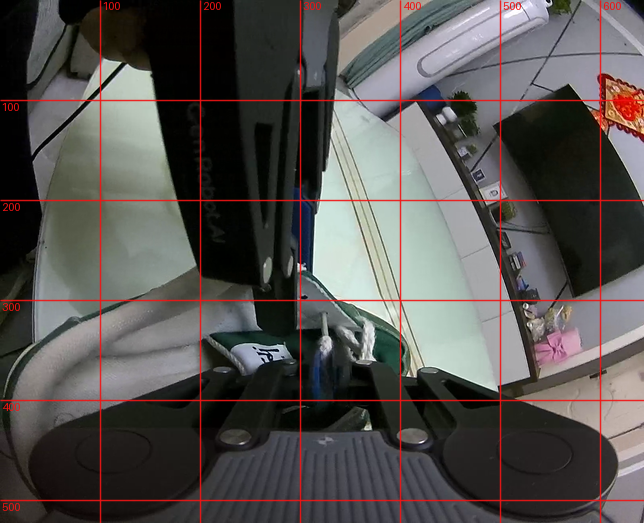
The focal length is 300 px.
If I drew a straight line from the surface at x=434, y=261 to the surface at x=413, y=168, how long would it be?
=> 251 millimeters.
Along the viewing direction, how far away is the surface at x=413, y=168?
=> 612 millimeters.
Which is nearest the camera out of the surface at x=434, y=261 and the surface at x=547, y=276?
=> The surface at x=434, y=261.
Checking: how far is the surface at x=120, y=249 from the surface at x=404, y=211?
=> 412 millimeters.
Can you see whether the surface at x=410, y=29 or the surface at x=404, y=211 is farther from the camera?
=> The surface at x=410, y=29.
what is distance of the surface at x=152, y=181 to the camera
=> 170 millimeters.
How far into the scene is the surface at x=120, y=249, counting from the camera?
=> 143 millimeters.
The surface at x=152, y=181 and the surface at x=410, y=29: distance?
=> 2470 millimeters.
